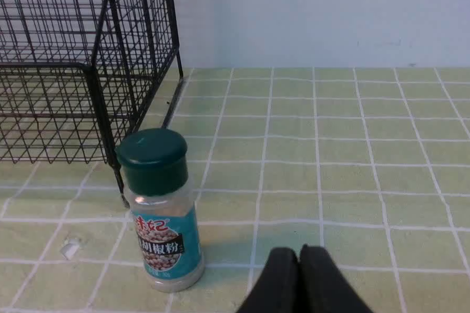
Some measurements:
With the gripper opened to 4.5 centimeters, will the small shaker fit between the fingers? Answer yes or no. yes
